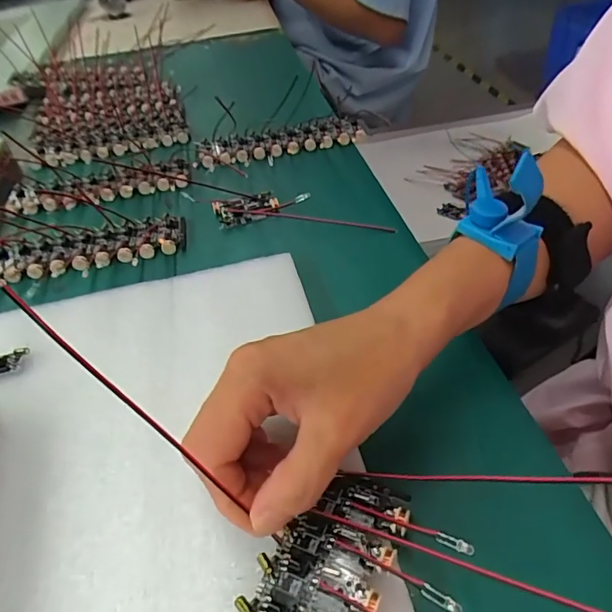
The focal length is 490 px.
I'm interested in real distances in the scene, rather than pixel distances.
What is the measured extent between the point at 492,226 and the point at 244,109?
80.9cm

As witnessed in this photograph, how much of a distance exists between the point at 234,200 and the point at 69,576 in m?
0.28

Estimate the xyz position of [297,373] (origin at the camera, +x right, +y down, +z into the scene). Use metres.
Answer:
(-0.003, 0.024, 0.175)

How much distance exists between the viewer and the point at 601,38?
0.26 metres

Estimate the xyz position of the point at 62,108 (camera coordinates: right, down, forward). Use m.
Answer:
(-0.282, -0.230, 0.566)

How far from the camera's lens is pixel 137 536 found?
19.9 cm

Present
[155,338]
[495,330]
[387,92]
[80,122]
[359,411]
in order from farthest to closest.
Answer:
[387,92]
[80,122]
[155,338]
[495,330]
[359,411]

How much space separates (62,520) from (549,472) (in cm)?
21.2

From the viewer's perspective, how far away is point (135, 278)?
349 millimetres

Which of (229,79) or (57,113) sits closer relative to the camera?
(57,113)

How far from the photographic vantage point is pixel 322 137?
0.46 metres

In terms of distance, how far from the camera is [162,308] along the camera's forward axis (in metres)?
0.30

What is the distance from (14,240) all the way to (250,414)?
307 mm

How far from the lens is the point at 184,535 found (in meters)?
0.20

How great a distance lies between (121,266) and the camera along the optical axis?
0.35 metres

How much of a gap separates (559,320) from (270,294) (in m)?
0.16

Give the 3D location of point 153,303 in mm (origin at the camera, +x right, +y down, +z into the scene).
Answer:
(-95, -1, 304)

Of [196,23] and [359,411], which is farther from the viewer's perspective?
[196,23]

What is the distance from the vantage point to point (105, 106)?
57.1cm

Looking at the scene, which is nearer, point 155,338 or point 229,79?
point 155,338

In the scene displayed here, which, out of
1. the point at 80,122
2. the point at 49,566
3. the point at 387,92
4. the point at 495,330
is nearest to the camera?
the point at 49,566

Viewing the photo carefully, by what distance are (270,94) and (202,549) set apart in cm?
86.7

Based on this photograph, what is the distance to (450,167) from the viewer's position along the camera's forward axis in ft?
2.85
